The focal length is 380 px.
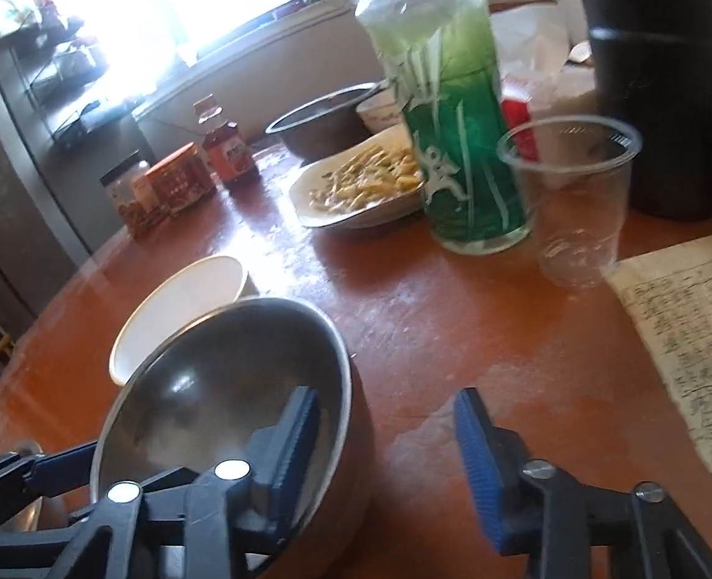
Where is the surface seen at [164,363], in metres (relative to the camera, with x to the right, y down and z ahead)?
(-0.088, 0.033, 0.156)

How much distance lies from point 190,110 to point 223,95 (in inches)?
5.91

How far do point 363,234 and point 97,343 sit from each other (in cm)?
32.5

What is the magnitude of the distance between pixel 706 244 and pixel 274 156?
2.059 ft

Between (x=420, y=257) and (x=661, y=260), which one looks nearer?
(x=661, y=260)

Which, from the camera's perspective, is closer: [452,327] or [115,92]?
[452,327]

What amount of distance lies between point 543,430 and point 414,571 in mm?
73

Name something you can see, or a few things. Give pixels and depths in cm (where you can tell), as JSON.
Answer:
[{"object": "yellow handled bowl", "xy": [176, 314], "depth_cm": 25.7}, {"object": "large steel bowl", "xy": [200, 400], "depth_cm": 15.8}, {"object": "green bottle", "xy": [459, 147], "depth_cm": 18.0}, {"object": "clear plastic cup", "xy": [577, 197]}]

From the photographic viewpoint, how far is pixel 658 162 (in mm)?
160

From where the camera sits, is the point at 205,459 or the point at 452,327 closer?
the point at 205,459

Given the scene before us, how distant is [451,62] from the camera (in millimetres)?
152

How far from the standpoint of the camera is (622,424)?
0.113 m

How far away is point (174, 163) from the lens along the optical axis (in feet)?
1.761

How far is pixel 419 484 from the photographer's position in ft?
0.437

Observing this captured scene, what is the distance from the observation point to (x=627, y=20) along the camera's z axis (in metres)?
0.123

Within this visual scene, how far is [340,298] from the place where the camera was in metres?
0.244

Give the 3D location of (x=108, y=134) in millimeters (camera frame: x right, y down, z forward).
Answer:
(-925, -567, 1100)

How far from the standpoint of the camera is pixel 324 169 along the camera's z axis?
14.72 inches
